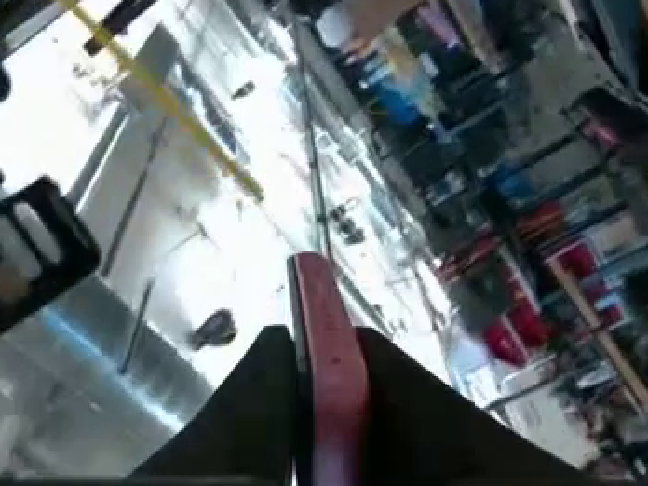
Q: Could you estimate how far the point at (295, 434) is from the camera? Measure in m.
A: 0.065 m.
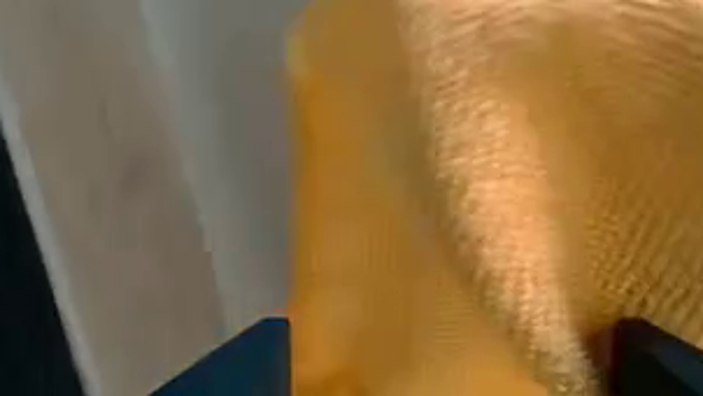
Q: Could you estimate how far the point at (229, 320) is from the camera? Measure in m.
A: 0.196 m.
